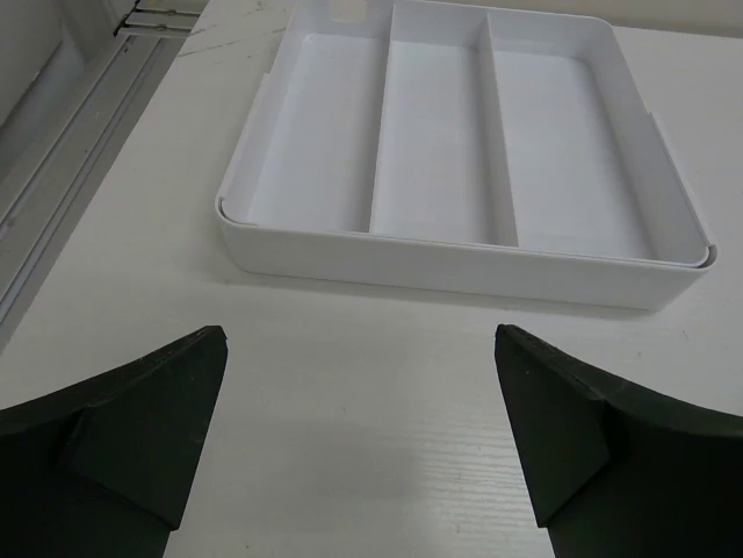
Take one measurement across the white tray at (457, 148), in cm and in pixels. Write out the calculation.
Actual span ≈ 26.5 cm
Opposite edges: (245, 128), (676, 168)
Apparent span = √((676 − 245)² + (168 − 128)²) = 433 px
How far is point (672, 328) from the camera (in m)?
0.258
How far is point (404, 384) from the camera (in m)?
0.232
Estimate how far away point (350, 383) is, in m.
0.230
